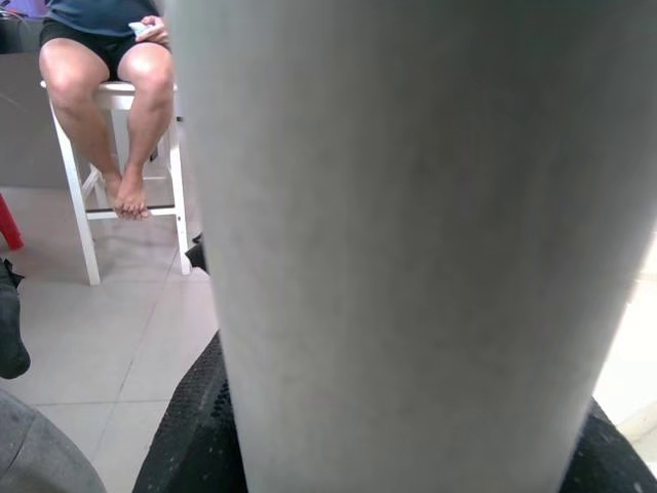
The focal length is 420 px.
1. What depth would a depth sensor at the camera report for pixel x=249, y=41?
About 0.042 metres
2. What depth would a depth sensor at the camera report for pixel x=181, y=418?
About 0.064 metres
3. What depth would a depth sensor at the camera report for pixel x=389, y=423?
About 0.056 metres
4. What depth would a depth sensor at the camera report for pixel x=369, y=288?
About 0.049 metres
5. What depth would a depth sensor at the camera report for pixel x=581, y=63?
About 0.039 metres
